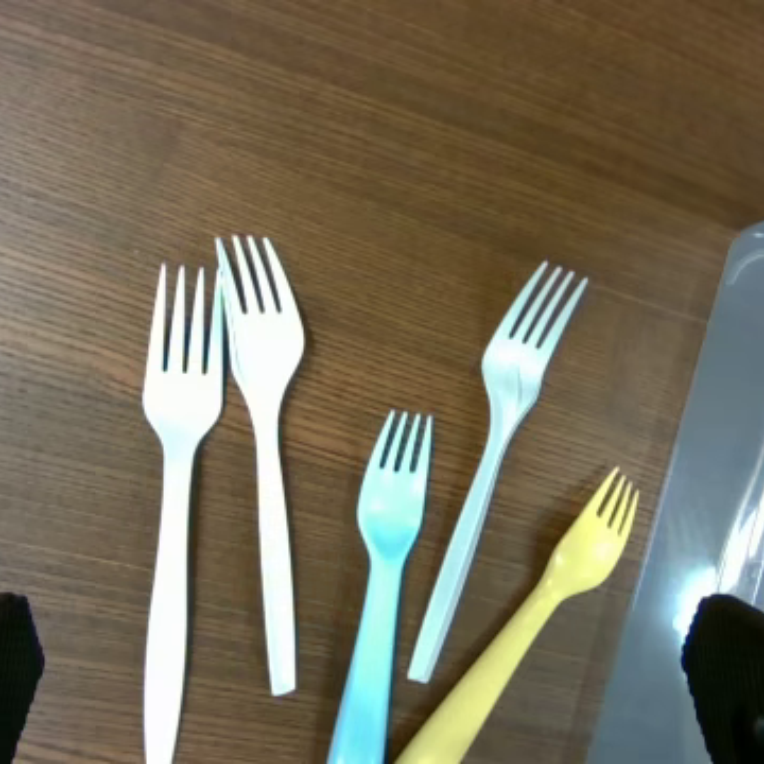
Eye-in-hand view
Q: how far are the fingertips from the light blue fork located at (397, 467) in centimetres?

16.7

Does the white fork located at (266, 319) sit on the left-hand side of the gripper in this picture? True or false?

True

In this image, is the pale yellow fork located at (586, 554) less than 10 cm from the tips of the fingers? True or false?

False

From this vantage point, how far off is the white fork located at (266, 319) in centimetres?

24.7

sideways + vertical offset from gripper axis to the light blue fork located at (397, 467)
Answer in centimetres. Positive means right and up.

1.2, -7.1

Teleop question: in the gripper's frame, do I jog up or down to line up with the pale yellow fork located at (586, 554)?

down

